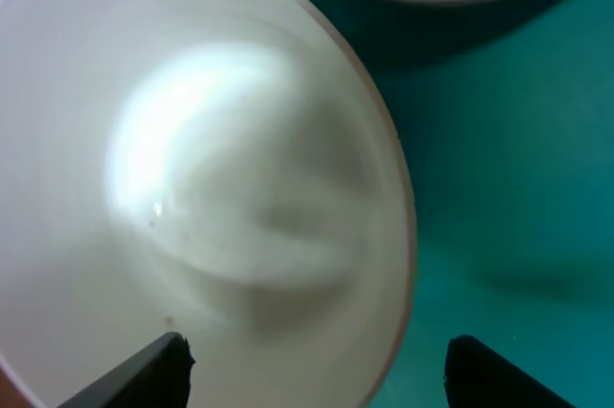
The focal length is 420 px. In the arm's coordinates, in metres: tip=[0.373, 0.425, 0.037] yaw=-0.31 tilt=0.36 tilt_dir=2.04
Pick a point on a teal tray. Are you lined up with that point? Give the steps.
Teal tray: pixel (554, 87)
Where the gripper would land: (334, 319)
Gap right in the picture ≈ 0.054 m
Gap up in the picture ≈ 0.062 m
Picture right, in the arm's axes = (cos(yaw), sin(yaw)) = (cos(-0.31), sin(-0.31)) = (0.952, -0.305)
Picture up, in the arm's axes = (-sin(yaw), cos(yaw)) = (0.305, 0.952)
Move = gap right * picture right + gap up * picture up = 0.054 * (0.952, -0.305) + 0.062 * (0.305, 0.952) = (0.070, 0.043) m
New position = tip + move = (0.373, 0.425) + (0.070, 0.043) = (0.443, 0.468) m
Distance to move = sqrt(0.070^2 + 0.043^2) = 0.082 m
Lined up (within 0.02 m)? 0.082 >= 0.02, so no
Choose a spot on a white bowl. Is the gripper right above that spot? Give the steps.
White bowl: pixel (74, 40)
Where the gripper would land: (334, 319)
Gap right in the picture ≈ -0.060 m
Gap up in the picture ≈ 0.071 m
Picture right, in the arm's axes = (cos(yaw), sin(yaw)) = (cos(-0.31), sin(-0.31)) = (0.952, -0.305)
Picture up, in the arm's axes = (-sin(yaw), cos(yaw)) = (0.305, 0.952)
Move = gap right * picture right + gap up * picture up = -0.060 * (0.952, -0.305) + 0.071 * (0.305, 0.952) = (-0.035, 0.086) m
New position = tip + move = (0.373, 0.425) + (-0.035, 0.086) = (0.338, 0.511) m
Distance to move = sqrt((-0.035)^2 + 0.086^2) = 0.093 m
Lined up (within 0.02 m)? 0.093 >= 0.02, so no
